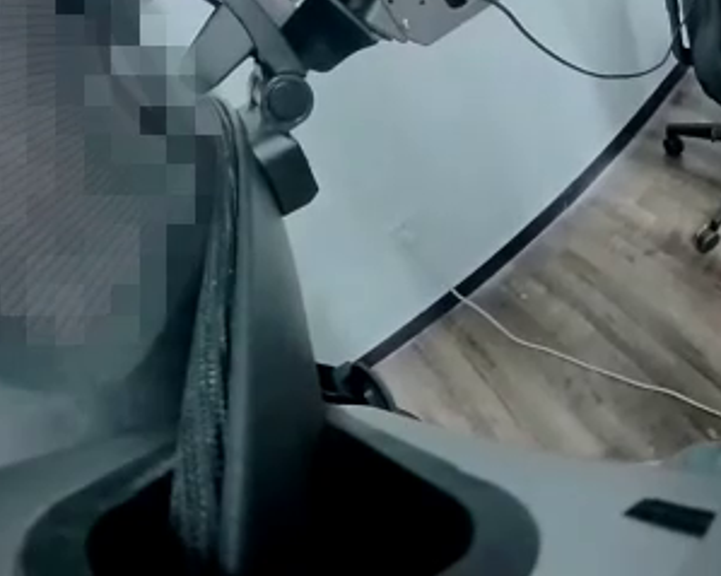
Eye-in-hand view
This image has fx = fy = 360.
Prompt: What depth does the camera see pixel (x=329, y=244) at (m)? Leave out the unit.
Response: 0.856

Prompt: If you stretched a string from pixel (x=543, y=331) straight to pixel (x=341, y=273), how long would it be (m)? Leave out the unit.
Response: 0.558

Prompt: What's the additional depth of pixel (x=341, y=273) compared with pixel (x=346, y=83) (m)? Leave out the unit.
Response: 0.258

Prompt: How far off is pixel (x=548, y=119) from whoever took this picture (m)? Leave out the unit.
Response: 0.910

